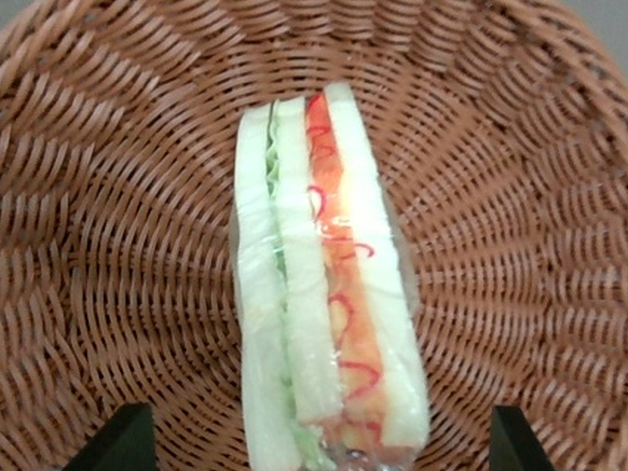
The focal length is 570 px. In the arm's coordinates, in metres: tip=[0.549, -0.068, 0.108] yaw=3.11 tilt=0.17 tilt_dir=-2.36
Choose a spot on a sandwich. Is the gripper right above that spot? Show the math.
Sandwich: at (322, 313)
Spot straight below the gripper: (326, 415)
Gap right in the picture: about 0.000 m
Gap up in the picture: about 0.028 m
Picture right, in the arm's axes = (cos(yaw), sin(yaw)) = (cos(3.11), sin(3.11)) = (-1.000, 0.032)
Picture up, in the arm's axes = (-sin(yaw), cos(yaw)) = (-0.032, -1.000)
Move = gap right * picture right + gap up * picture up = 0.000 * (-1.000, 0.032) + 0.028 * (-0.032, -1.000) = (-0.001, -0.028) m
Target = tip + move = (0.549, -0.068) + (-0.001, -0.028) = (0.548, -0.096) m
Length of the move = sqrt((-0.001)^2 + (-0.028)^2) = 0.028 m
Lined up (within 0.02 m)? 0.028 >= 0.02, so no
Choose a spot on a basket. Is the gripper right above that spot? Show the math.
Basket: at (42, 239)
Spot straight below the gripper: (326, 415)
Gap right in the picture: about -0.113 m
Gap up in the picture: about 0.047 m
Picture right, in the arm's axes = (cos(yaw), sin(yaw)) = (cos(3.11), sin(3.11)) = (-1.000, 0.032)
Picture up, in the arm's axes = (-sin(yaw), cos(yaw)) = (-0.032, -1.000)
Move = gap right * picture right + gap up * picture up = -0.113 * (-1.000, 0.032) + 0.047 * (-0.032, -1.000) = (0.111, -0.051) m
Target = tip + move = (0.549, -0.068) + (0.111, -0.051) = (0.660, -0.119) m
Length of the move = sqrt(0.111^2 + (-0.051)^2) = 0.122 m
Lined up (within 0.02 m)? 0.122 >= 0.02, so no
